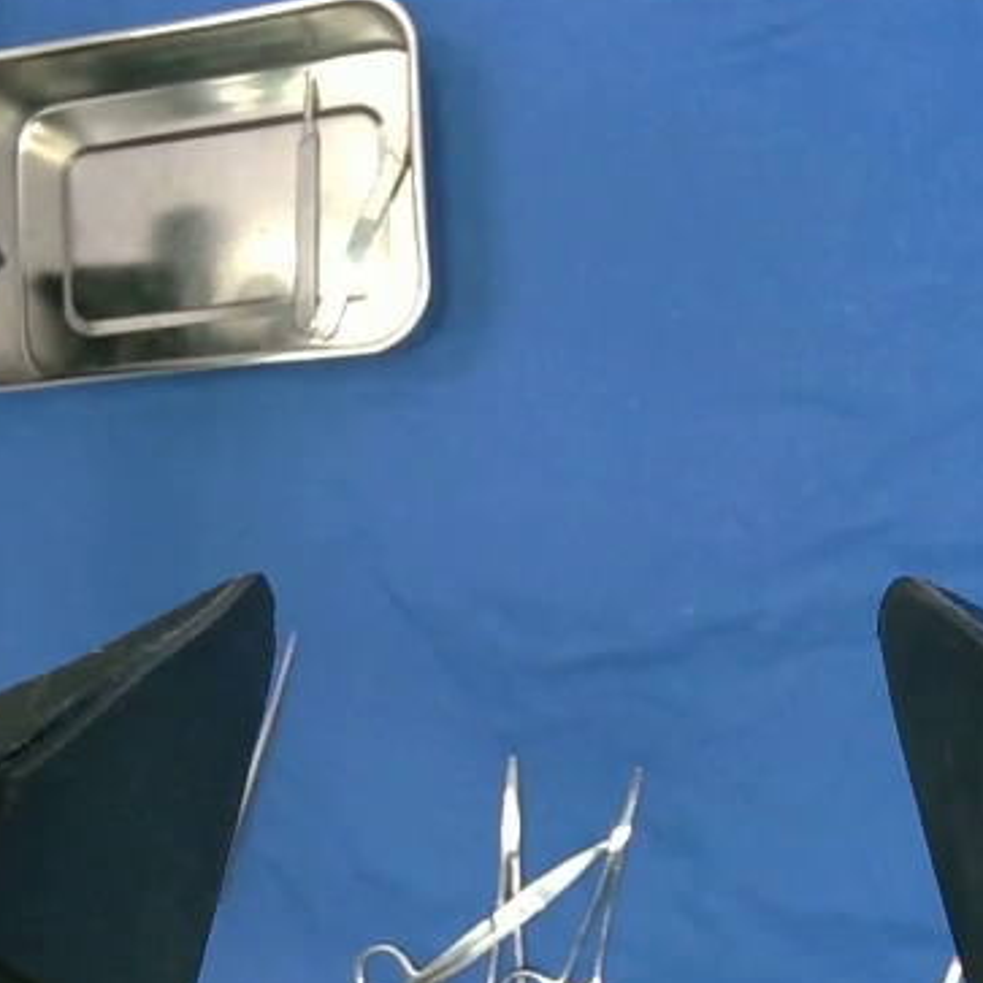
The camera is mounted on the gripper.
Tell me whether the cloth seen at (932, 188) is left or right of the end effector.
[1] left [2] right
2
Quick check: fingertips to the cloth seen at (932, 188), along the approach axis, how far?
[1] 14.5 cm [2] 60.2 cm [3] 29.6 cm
3
